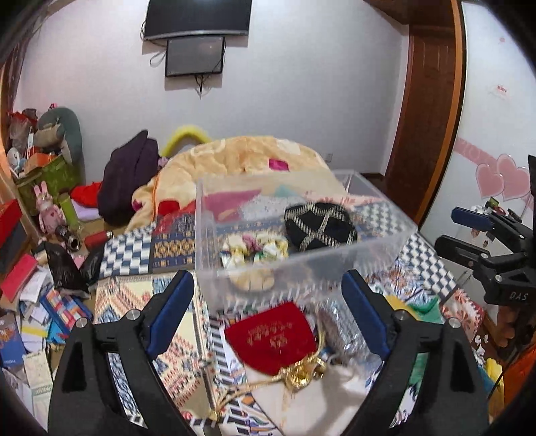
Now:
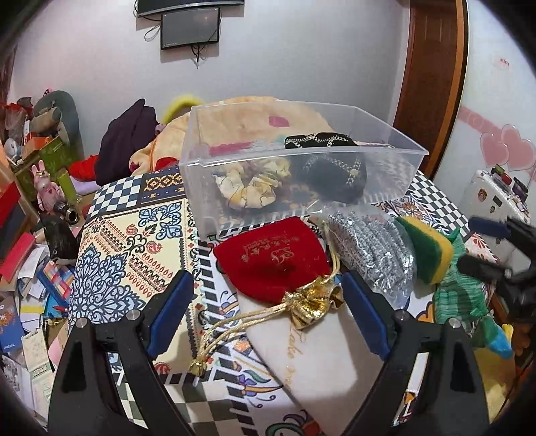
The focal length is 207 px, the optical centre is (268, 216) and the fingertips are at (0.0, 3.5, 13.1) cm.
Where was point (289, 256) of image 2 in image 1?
[284, 343]
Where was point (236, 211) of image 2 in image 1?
[241, 290]
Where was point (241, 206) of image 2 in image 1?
[245, 290]
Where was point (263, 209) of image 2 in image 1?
[264, 292]
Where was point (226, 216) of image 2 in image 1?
[232, 294]
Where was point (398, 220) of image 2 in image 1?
[379, 298]
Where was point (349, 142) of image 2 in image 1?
[343, 220]
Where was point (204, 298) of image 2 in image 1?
[217, 365]
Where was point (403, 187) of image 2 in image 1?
[392, 254]
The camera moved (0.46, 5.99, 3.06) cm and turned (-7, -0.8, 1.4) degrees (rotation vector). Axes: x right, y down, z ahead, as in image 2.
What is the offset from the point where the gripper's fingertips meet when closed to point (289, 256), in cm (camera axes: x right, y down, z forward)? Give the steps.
In image 1: (284, 343)
Lens distortion: too large to triangulate
Depth ≈ 12.7 cm
Right of the camera = (x - centre x) · depth / focal length = (289 - 268) · 12.7 / 207 = 1.3 cm
Down from the camera = (y - centre y) · depth / focal length = (256 - 216) · 12.7 / 207 = 2.5 cm
From the fingertips = (right, down, depth) - fingertips = (1.3, 2.5, 12.7) - (0.0, 3.5, 13.1) = (1.3, -1.0, -0.4) cm
Would the fingertips close on that exact spot? maybe
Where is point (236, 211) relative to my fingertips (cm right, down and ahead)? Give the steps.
In image 1: (241, 290)
Lens distortion: too large to triangulate
Depth ≈ 16.6 cm
Right of the camera = (x - centre x) · depth / focal length = (236 - 268) · 16.6 / 207 = -2.6 cm
Down from the camera = (y - centre y) · depth / focal length = (211 - 216) · 16.6 / 207 = -0.4 cm
From the fingertips = (right, down, depth) - fingertips = (-2.6, -0.4, 16.6) - (0.0, 3.5, 13.1) = (-2.6, -3.9, 3.5) cm
Would the fingertips close on that exact spot? no
